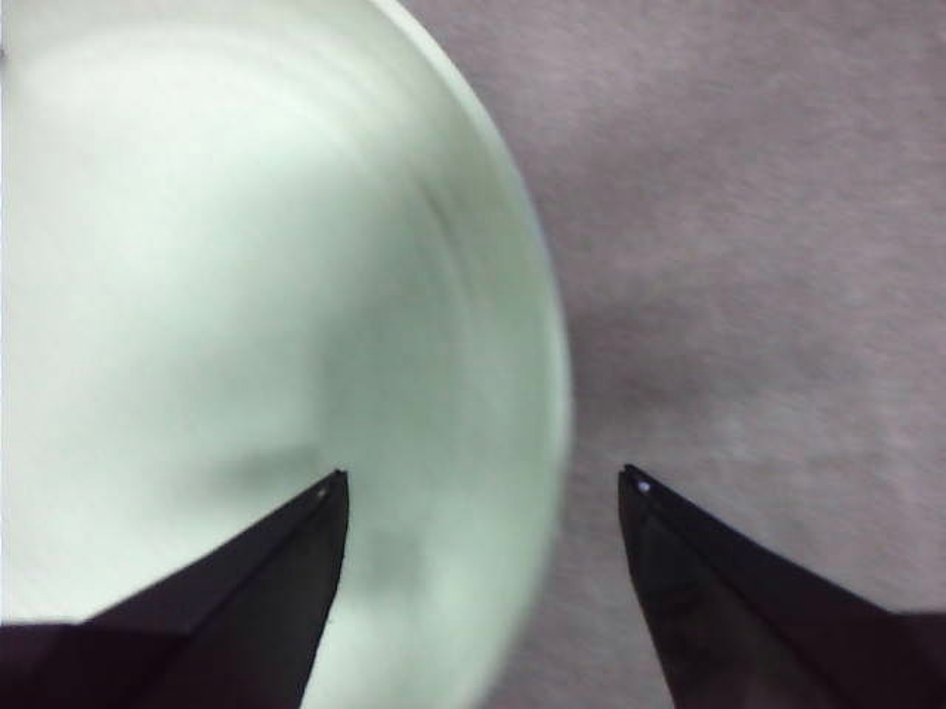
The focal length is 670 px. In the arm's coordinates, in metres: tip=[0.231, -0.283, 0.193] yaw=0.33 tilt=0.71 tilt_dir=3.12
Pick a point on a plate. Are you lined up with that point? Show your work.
Plate: pixel (223, 296)
Where the gripper would land if lowered straight down: (555, 461)
Error right in the picture ≈ -0.081 m
Error up in the picture ≈ 0.037 m
Picture right, in the arm's axes = (cos(yaw), sin(yaw)) = (cos(0.33), sin(0.33)) = (0.946, 0.324)
Picture up, in the arm's axes = (-sin(yaw), cos(yaw)) = (-0.324, 0.946)
Move = error right × picture right + error up × picture up = -0.081 × (0.946, 0.324) + 0.037 × (-0.324, 0.946) = (-0.089, 0.009) m
Target = tip + move = (0.231, -0.283) + (-0.089, 0.009) = (0.142, -0.274) m
Length of the move = √((-0.089)² + 0.009²) = 0.089 m
Lined up (within 0.02 m)? 0.089 ≥ 0.02, so no
